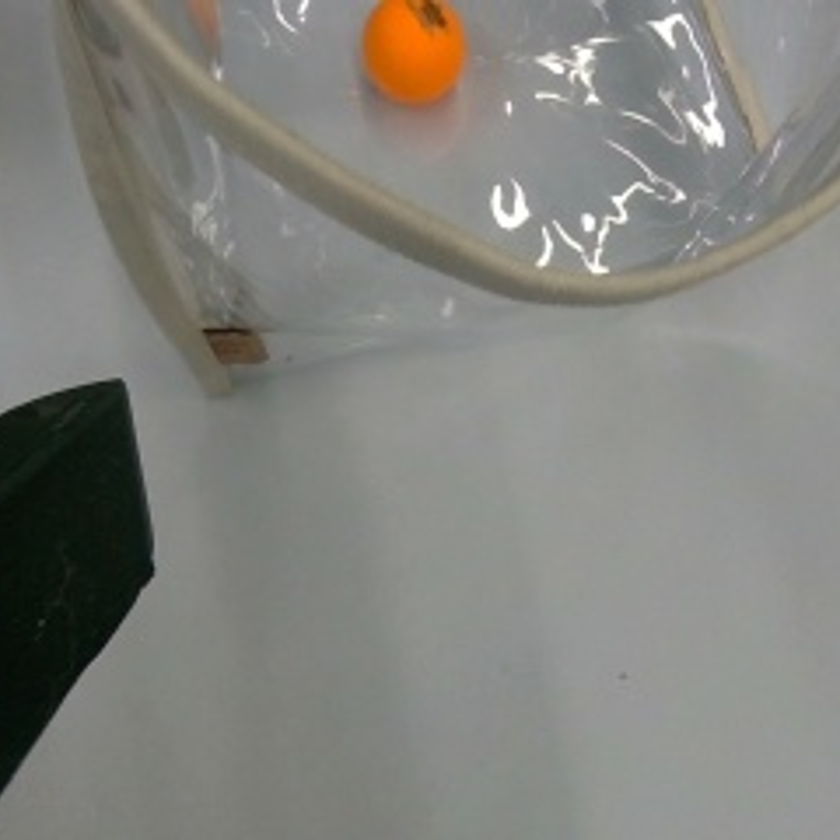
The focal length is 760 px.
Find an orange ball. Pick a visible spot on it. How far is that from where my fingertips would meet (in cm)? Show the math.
Where the fingertips would meet: pixel (527, 464), depth ≈ 11.2 cm
Orange ball: pixel (414, 47), depth ≈ 30.0 cm
Ahead = object depth − fingertip depth = 30.0 − 11.2 = 18.8 cm
Right of the fingertips ≈ -3.0 cm
Down from the fingertips ≈ -15.4 cm
Distance = √(ahead² + right² + down²) = √(18.8² + (-3.0)² + (-15.4)²) = 24.5 cm
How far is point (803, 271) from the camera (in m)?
0.31
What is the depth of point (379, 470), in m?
0.30
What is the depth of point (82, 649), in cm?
7.4
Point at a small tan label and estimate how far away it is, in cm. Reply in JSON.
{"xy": [239, 348], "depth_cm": 26.7}
